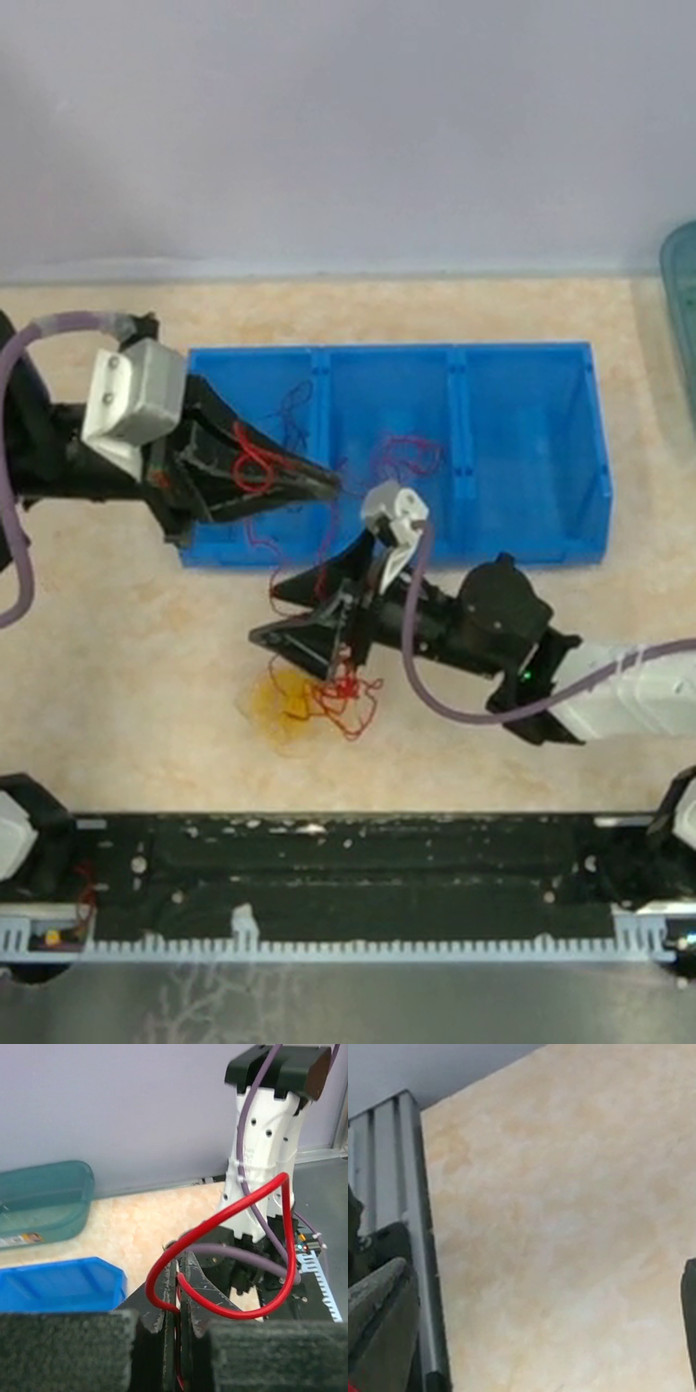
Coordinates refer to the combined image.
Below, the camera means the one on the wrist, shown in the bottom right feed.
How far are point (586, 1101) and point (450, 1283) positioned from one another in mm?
188

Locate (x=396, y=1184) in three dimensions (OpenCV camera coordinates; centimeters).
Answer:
(-10.8, -3.0, 59.3)

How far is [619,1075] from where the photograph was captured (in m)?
0.549

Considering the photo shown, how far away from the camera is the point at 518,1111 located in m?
0.584

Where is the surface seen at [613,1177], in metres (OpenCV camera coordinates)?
(0.066, -0.029, 0.471)

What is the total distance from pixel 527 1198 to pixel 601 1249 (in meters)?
0.089

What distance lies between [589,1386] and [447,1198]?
22.9 cm

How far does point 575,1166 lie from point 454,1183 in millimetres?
112

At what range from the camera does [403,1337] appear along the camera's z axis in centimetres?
13.5

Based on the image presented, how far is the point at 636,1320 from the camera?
38.4cm

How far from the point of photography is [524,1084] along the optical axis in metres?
0.609

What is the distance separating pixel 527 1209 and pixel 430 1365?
13.0cm

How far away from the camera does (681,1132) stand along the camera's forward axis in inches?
18.45

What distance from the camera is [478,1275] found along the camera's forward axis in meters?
0.470

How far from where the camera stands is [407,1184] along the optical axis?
23.00 inches

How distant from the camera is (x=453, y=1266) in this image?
0.489 metres

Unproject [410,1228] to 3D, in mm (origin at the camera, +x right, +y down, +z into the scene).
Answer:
(-88, 7, 542)
